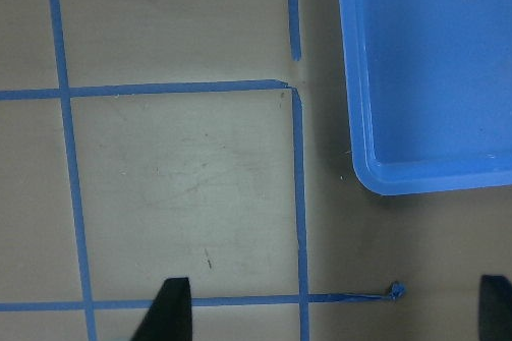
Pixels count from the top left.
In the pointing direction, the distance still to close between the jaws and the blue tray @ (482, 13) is 0.328 meters.
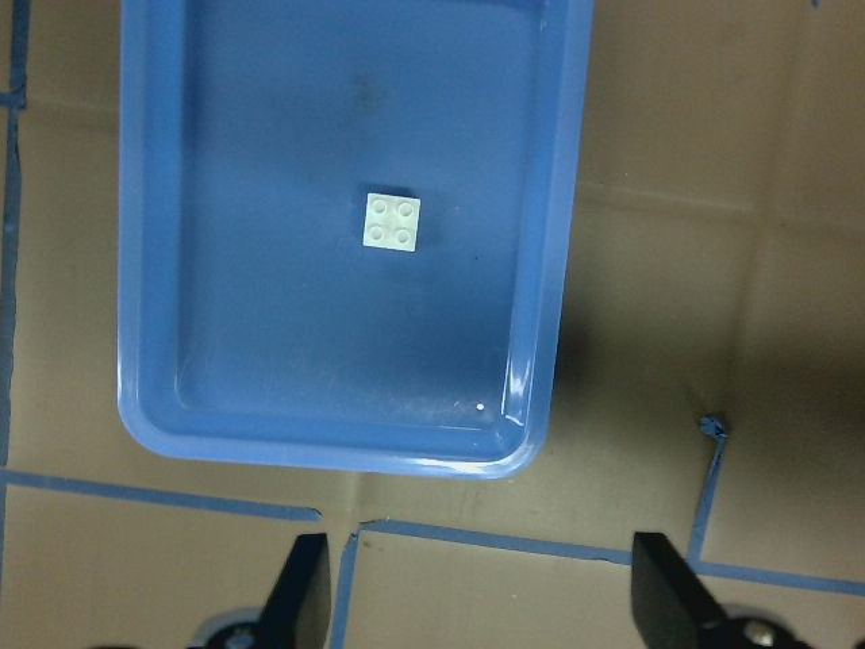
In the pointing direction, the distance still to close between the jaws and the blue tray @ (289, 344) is 0.273 meters.
